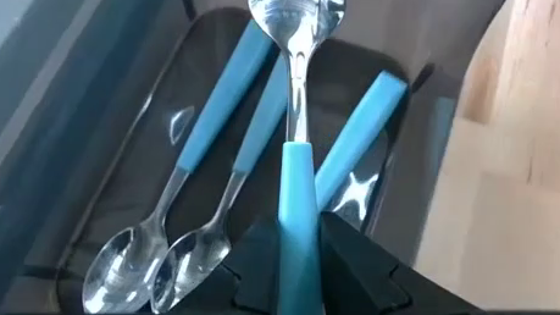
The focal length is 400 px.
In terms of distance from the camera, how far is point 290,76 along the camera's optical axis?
0.360ft

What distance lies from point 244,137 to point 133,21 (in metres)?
0.080

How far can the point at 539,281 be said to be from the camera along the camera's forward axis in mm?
169

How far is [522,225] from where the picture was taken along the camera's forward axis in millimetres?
177

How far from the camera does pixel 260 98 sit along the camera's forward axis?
0.189 metres

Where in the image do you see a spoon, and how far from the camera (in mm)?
(294, 100), 108 mm

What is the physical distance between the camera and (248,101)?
189 mm

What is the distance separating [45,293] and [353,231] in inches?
5.41

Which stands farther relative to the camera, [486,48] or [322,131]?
[486,48]

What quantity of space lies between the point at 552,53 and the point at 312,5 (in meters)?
0.163

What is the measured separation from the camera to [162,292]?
5.90 inches

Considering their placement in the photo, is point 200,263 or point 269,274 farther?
point 200,263

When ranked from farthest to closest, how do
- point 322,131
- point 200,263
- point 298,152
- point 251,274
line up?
point 322,131, point 200,263, point 298,152, point 251,274

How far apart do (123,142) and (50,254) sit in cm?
5.9

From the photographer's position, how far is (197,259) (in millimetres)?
157

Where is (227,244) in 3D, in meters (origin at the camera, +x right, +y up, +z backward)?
(-0.022, -0.036, -0.162)

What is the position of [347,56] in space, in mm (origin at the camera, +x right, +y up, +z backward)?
(33, 50, -200)

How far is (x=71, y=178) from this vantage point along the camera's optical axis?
0.581ft
